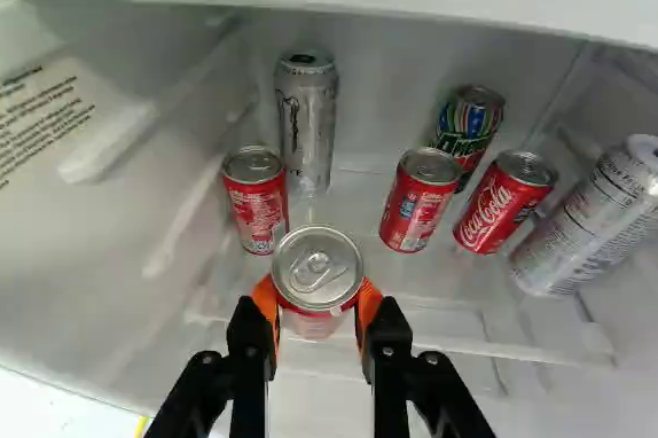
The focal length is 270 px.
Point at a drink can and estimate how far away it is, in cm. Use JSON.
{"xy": [316, 268], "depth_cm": 14.5}
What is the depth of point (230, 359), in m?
0.126
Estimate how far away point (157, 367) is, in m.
0.222
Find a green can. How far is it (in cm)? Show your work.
Position in the image: (471, 120)
Edge pixels: (437, 117), (487, 146)
Span in pixels = sqrt((487 - 437)**2 + (146 - 117)**2) = 58 px
Real span ~ 6.6 cm
Distance from the camera = focal length * real span / span in pixels = 270 * 6.6 / 58 = 30.7 cm
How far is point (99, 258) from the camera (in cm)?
15.3
